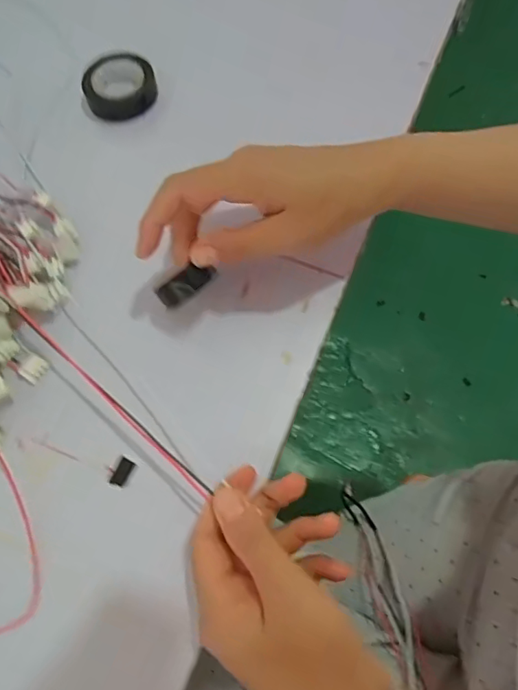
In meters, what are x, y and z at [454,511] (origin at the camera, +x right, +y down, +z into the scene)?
(0.182, 0.154, 0.506)

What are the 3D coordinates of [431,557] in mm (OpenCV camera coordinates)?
(154, 190, 488)

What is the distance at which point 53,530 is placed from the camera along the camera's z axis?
320mm

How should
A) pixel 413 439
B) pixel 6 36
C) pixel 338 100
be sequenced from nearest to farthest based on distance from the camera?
pixel 6 36, pixel 413 439, pixel 338 100

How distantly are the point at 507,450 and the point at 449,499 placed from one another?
2.247ft

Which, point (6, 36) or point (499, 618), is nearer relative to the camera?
point (499, 618)

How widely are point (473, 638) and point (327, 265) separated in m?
0.294

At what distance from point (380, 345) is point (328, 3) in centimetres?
90.1

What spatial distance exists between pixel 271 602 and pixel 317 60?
5.075 feet

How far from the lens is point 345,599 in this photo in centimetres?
49.8

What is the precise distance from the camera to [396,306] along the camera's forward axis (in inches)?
48.57

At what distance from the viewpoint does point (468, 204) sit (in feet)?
1.146

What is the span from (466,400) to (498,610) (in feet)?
2.692

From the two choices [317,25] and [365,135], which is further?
[365,135]

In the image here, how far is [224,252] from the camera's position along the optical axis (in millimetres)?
316

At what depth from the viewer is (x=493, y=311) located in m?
1.221

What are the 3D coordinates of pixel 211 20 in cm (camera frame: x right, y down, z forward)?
(-12.3, -84.0, 132.4)

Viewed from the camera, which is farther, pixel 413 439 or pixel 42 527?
pixel 413 439

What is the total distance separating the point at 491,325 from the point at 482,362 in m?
0.092

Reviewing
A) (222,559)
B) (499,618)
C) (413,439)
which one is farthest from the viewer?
(413,439)

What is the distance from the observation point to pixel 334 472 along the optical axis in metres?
1.105

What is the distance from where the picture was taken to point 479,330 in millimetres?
1224

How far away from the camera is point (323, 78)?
61.08 inches
